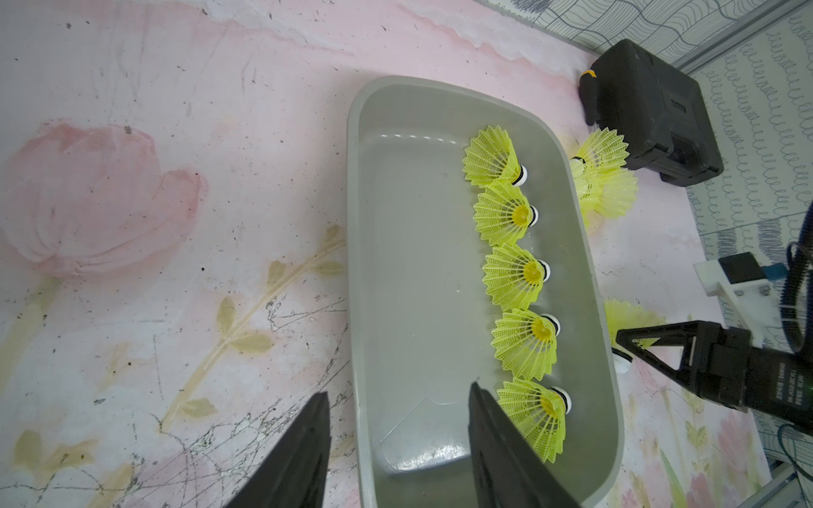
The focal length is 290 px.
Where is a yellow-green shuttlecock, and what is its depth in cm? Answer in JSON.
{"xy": [506, 216], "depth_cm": 31.7}
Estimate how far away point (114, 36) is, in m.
0.224
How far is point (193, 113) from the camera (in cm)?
23.5
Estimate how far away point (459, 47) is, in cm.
38.6
